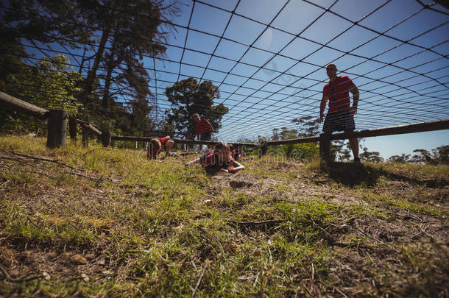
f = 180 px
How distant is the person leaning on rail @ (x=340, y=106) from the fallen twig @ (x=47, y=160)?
4.5 m
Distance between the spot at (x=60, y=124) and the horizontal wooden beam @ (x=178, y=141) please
2.5 m
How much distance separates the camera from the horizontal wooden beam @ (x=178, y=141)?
5.0 m
